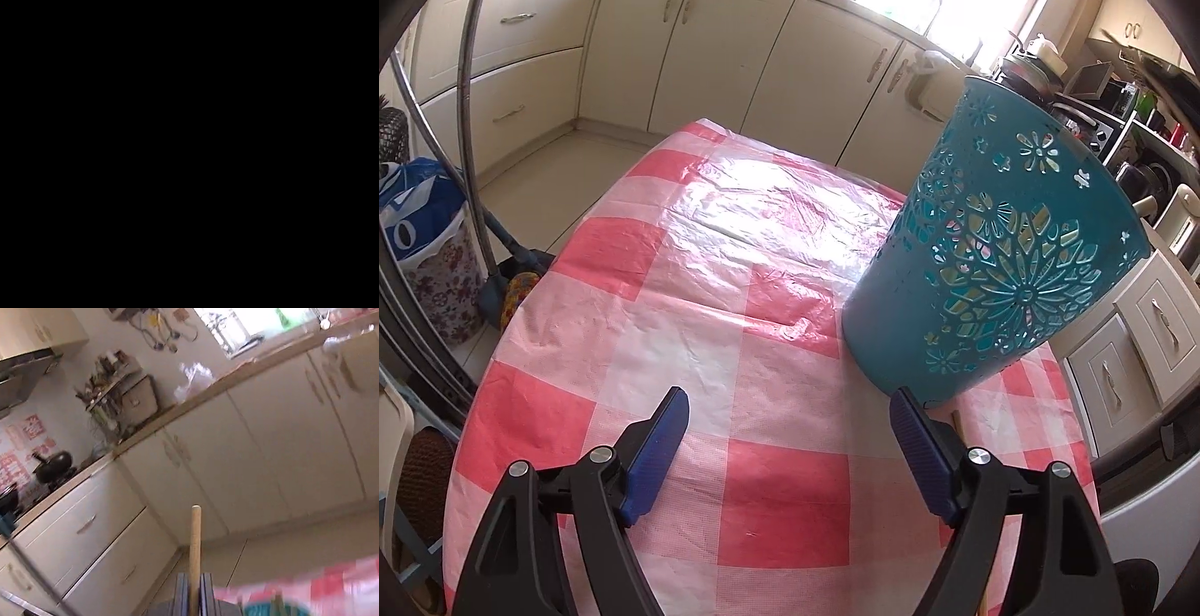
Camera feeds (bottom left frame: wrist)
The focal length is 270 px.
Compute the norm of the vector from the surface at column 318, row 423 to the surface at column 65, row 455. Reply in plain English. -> The Euclidean distance from the surface at column 318, row 423 to the surface at column 65, row 455 measures 133 cm.
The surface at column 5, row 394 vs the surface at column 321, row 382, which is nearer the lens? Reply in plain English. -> For the surface at column 5, row 394 versus the surface at column 321, row 382, closer to the camera is the surface at column 321, row 382.
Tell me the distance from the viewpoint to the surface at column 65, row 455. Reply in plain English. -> The distance between the lens and the surface at column 65, row 455 is 150 cm.
